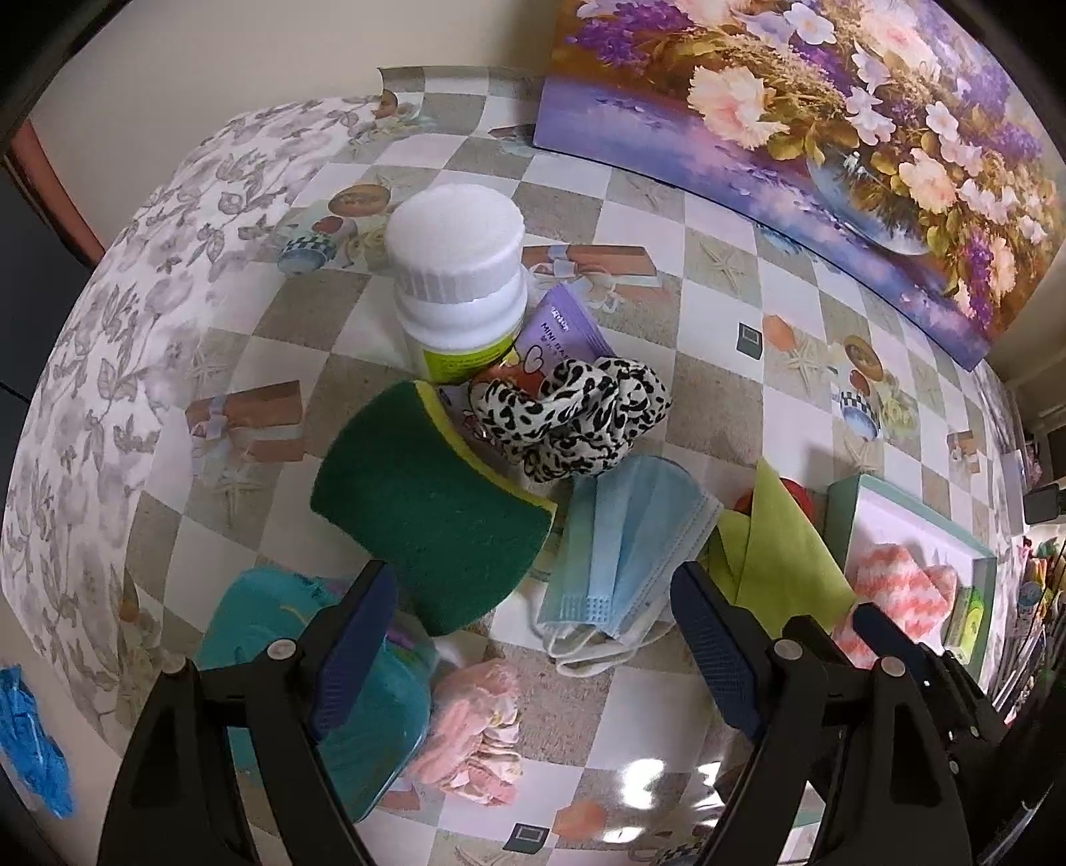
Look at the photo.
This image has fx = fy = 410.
How many inches is the sponge from the camera along each axis? The axes are x right, y down, z forward; give signed x, y, z. Answer: (-2.0, 0.4, 6.2)
Relative to the camera, what is the 3D location of the blue face mask? Give three values in inches along the axes x right, y down, z forward. Answer: (2.0, 1.1, 7.1)
Report x, y, z in inches for the leopard-print scrunchie, relative to the camera, with axes x right, y down, z forward. Answer: (0.8, -0.6, 5.8)
